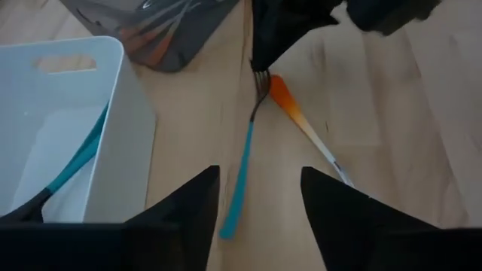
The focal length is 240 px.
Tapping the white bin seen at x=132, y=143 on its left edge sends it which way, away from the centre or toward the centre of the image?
Toward the centre
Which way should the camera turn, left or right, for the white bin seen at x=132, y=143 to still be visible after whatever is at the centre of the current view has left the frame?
Left
